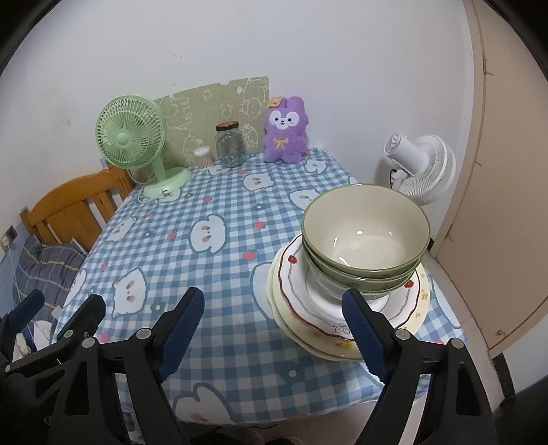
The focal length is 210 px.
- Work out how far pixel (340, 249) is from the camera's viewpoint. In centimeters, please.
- 22.0 cm
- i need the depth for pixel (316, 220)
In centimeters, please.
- 21.4 cm
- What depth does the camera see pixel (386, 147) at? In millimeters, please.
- 630 mm
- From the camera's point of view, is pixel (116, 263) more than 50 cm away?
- no
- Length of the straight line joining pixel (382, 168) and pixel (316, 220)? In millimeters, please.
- 786 mm
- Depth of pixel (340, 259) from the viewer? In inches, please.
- 8.4 in
